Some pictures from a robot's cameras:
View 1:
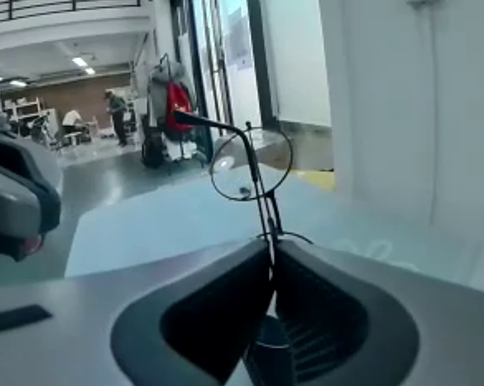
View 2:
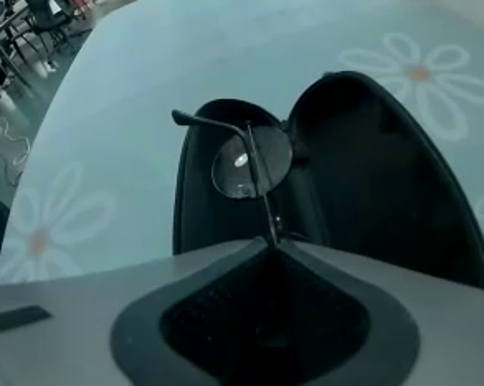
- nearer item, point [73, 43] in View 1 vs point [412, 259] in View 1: point [412, 259] in View 1
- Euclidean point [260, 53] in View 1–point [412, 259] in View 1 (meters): 1.62
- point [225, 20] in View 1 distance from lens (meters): 1.87
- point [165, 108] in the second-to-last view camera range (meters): 2.76
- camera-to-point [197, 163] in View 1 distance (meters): 3.25
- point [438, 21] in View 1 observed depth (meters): 0.38
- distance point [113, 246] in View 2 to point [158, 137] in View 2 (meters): 0.10
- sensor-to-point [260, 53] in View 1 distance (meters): 1.54
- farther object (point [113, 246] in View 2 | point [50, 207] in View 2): point [50, 207] in View 2
